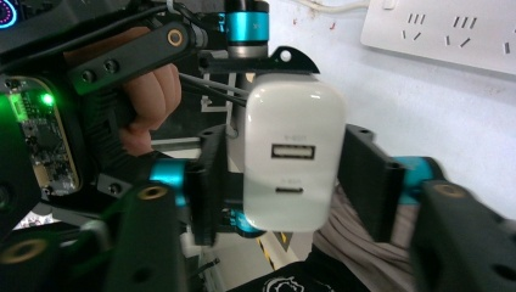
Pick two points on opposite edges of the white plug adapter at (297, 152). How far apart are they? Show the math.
True span ≈ 3.3 cm
Endpoints: (245, 150), (340, 155)
Apparent span = √((340 − 245)² + (155 − 150)²) = 95 px
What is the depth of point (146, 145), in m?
0.16
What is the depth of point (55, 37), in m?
0.10
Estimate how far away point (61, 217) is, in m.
0.11
